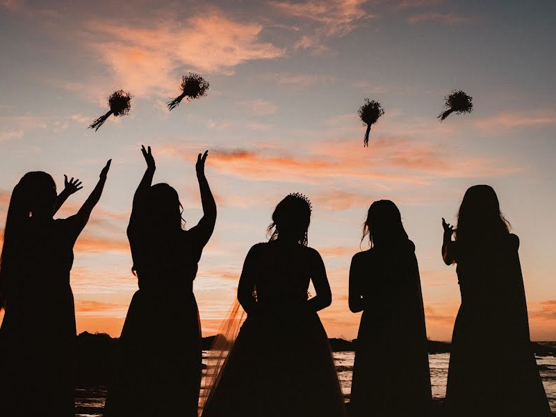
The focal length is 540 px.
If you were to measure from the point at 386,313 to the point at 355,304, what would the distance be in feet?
1.44

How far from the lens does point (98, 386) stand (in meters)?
25.3

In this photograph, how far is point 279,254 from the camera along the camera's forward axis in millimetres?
5774

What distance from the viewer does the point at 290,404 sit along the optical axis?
223 inches

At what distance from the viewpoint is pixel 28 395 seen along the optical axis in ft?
17.8

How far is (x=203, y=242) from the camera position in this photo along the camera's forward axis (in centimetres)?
508

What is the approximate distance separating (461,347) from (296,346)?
2.68 meters

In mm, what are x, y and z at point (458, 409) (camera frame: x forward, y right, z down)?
(7109, 2375, 2642)

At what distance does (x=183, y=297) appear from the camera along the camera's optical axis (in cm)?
514

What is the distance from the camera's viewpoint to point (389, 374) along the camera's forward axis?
6649mm

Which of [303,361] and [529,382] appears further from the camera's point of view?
[529,382]

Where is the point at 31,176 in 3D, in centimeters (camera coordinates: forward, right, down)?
(535, -247, -32)

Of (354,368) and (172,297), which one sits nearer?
(172,297)

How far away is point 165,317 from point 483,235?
14.1ft

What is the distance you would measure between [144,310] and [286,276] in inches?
59.1

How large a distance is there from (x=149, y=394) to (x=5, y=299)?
1831 mm

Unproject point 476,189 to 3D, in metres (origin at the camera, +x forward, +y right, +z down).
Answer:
(7.01, 2.57, -0.25)

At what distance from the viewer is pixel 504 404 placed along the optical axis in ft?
22.8

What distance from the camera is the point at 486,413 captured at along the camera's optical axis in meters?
6.98

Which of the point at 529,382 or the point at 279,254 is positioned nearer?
the point at 279,254

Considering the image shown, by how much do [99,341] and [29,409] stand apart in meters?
32.9
